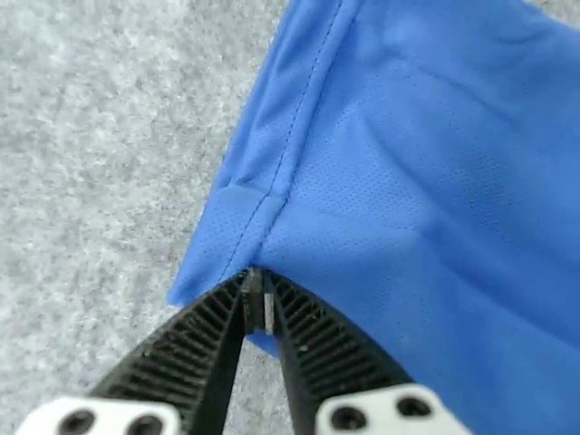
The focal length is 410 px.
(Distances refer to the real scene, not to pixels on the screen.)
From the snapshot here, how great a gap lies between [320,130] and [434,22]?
1.92 inches

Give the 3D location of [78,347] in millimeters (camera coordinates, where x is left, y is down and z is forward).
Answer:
(70, 47, 143)

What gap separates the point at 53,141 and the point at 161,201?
0.133ft

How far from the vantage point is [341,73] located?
0.132 m

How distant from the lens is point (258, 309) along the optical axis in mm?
119

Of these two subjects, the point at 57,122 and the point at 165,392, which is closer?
the point at 165,392

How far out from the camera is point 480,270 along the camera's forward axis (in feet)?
0.446

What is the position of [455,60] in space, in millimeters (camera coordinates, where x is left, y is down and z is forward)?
(-56, -49, 132)

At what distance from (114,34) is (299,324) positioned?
0.110m

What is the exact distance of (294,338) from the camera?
9.6 centimetres

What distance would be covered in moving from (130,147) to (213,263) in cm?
4.8

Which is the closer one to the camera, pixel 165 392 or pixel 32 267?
pixel 165 392

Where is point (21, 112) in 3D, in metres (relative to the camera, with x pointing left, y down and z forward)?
(0.086, -0.033, 0.138)

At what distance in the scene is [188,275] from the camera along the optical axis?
0.434 feet

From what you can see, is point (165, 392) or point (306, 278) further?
point (306, 278)

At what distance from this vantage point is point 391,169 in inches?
5.24

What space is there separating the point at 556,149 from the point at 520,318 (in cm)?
5.7

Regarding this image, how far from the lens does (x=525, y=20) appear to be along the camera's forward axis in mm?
129

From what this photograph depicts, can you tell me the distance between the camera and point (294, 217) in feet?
0.432

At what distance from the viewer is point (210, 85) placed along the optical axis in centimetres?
13.8
